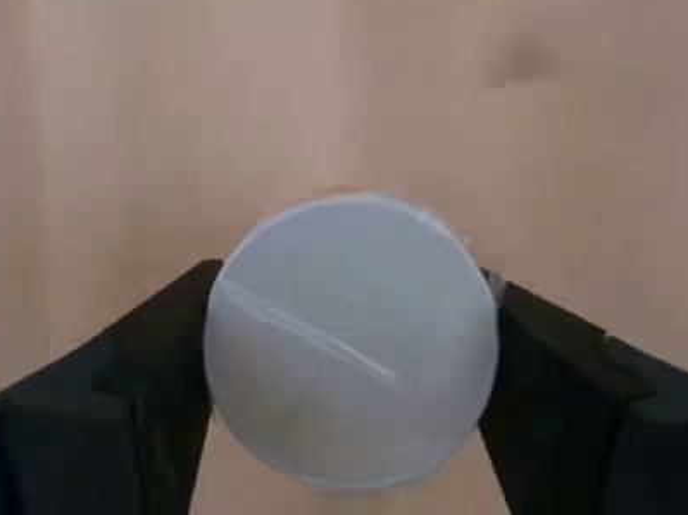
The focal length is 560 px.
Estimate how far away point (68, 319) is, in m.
0.15
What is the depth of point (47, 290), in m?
0.15
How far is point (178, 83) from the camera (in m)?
0.16
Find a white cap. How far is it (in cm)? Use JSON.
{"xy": [233, 347], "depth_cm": 8.1}
